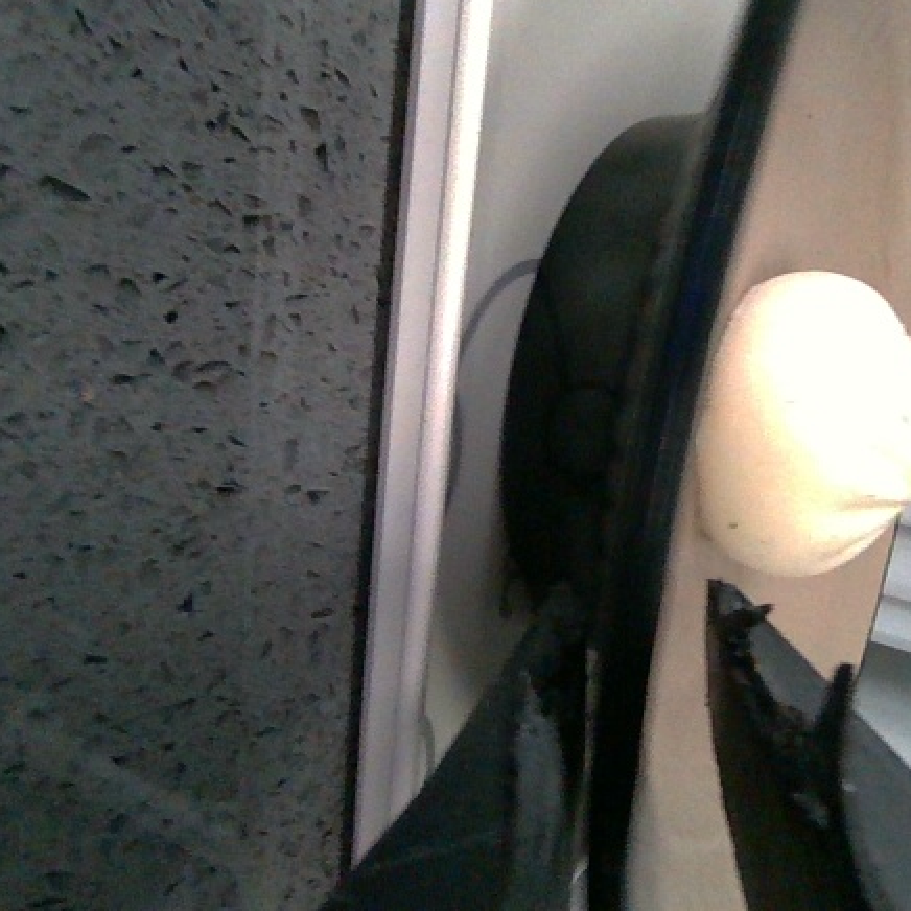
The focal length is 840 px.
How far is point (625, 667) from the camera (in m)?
0.075
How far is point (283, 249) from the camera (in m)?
0.096
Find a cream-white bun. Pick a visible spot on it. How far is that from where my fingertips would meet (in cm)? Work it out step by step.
Where the fingertips would meet: pixel (626, 606), depth ≈ 10.0 cm
Cream-white bun: pixel (822, 404), depth ≈ 13.7 cm
Forward = object depth - fingertip depth = 13.7 - 10.0 = 3.7 cm
Right of the fingertips ≈ 3.5 cm
Down from the fingertips ≈ -2.5 cm
Straight-line distance = √(forward² + right² + down²) = √(3.7² + 3.5² + (-2.5)²) = 5.7 cm
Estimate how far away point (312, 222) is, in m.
0.099
